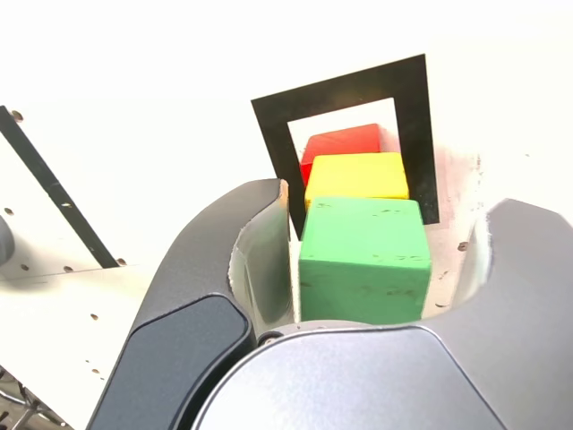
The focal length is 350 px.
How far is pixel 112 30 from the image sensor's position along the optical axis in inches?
7.86

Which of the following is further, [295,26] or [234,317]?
[295,26]

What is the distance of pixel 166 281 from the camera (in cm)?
8.0

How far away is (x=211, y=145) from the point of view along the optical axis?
0.750 ft

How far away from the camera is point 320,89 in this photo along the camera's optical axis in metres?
0.196

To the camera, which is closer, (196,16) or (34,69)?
(196,16)

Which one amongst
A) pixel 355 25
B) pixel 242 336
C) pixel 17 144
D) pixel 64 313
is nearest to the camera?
pixel 242 336

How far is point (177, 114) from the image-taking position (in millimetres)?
221

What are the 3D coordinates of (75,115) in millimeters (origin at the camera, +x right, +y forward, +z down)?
(-141, 235, -68)

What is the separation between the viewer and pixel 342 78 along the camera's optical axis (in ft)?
0.627

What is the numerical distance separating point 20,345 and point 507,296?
0.545 metres

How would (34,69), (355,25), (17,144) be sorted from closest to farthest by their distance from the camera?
(355,25) < (34,69) < (17,144)

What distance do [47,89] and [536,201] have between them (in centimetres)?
31.9

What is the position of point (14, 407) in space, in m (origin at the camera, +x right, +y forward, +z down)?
(-1.644, 2.123, 1.171)

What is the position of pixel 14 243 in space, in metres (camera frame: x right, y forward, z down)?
(-0.250, 0.322, 0.026)

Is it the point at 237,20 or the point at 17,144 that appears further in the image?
the point at 17,144

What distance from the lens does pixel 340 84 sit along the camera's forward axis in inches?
7.61

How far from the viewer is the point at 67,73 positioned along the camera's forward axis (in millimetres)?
219

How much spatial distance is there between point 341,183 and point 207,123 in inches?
4.40

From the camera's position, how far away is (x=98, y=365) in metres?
0.425

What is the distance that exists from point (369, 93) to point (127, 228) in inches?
8.38

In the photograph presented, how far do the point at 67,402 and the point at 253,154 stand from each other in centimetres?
52.0

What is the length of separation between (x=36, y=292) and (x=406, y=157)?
1.259 feet
